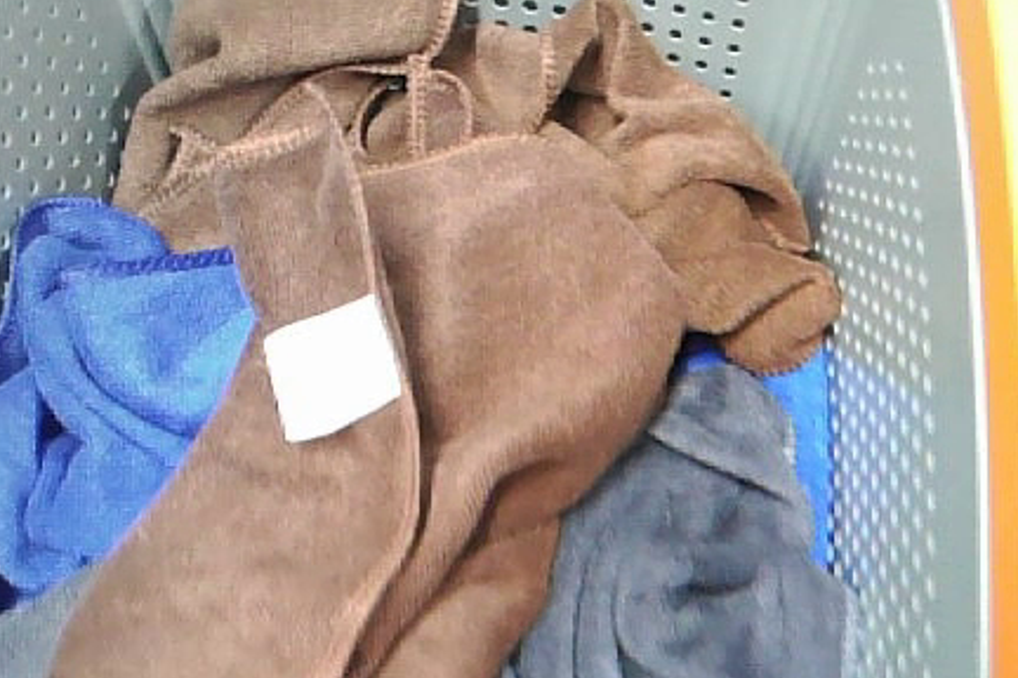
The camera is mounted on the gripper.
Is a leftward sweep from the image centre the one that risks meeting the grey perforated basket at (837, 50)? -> no
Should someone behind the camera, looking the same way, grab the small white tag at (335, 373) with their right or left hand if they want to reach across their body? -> right
